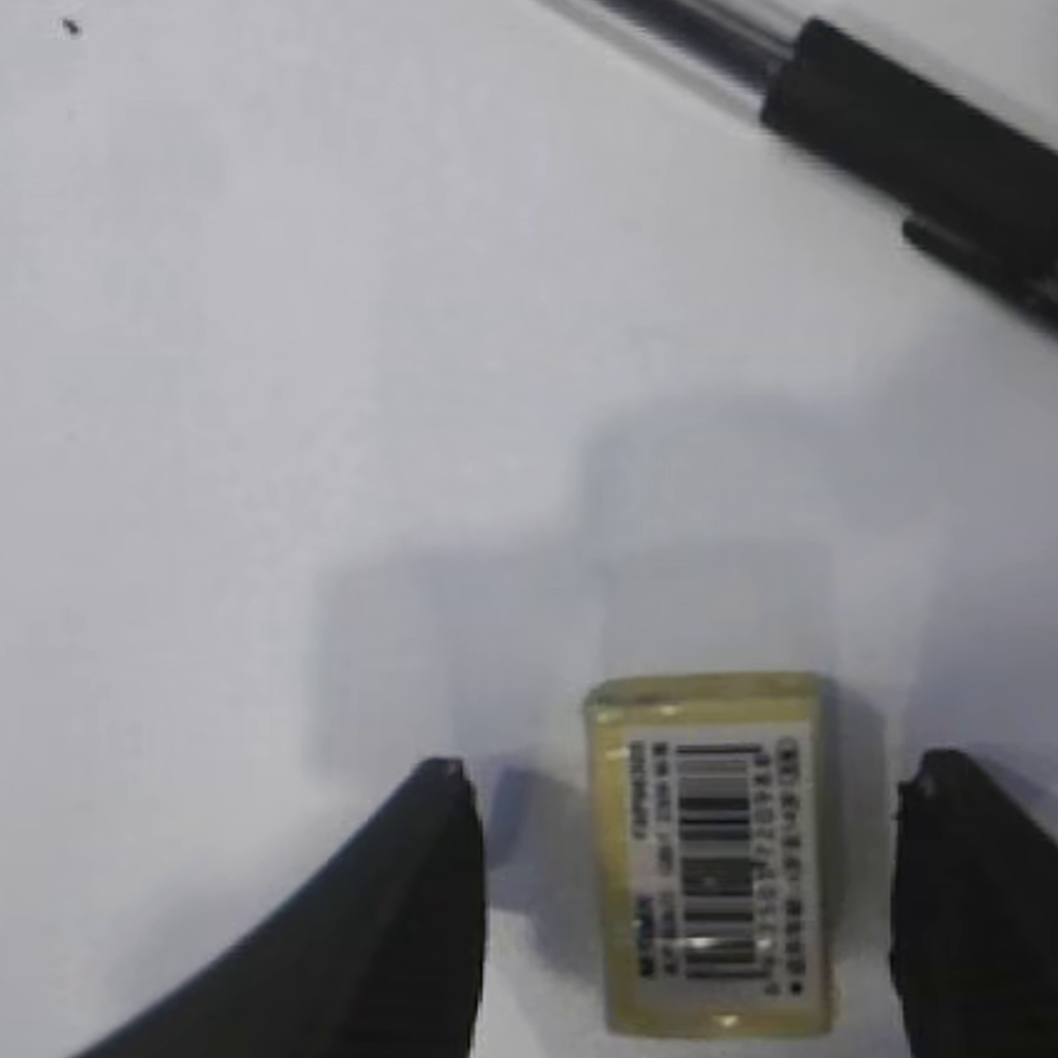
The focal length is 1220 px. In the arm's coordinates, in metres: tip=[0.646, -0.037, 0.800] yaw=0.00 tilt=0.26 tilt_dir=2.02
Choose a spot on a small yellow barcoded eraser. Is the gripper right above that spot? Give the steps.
Small yellow barcoded eraser: at (714, 889)
Going straight down, the gripper lands at: (680, 790)
Offset right in the image ≈ 0.004 m
Offset up in the image ≈ -0.006 m
Image right, in the arm's axes = (cos(yaw), sin(yaw)) = (cos(0.00), sin(0.00)) = (1.000, 0.000)
Image up, in the arm's axes = (-sin(yaw), cos(yaw)) = (0.000, 1.000)
Move = offset right * image right + offset up * image up = 0.004 * (1.000, 0.000) + (-0.006) * (0.000, 1.000) = (0.004, -0.006) m
New position = tip + move = (0.646, -0.037) + (0.004, -0.006) = (0.650, -0.043) m
Distance to move = sqrt(0.004^2 + (-0.006)^2) = 0.007 m
Lined up (within 0.02 m)? 0.007 < 0.02, so yes
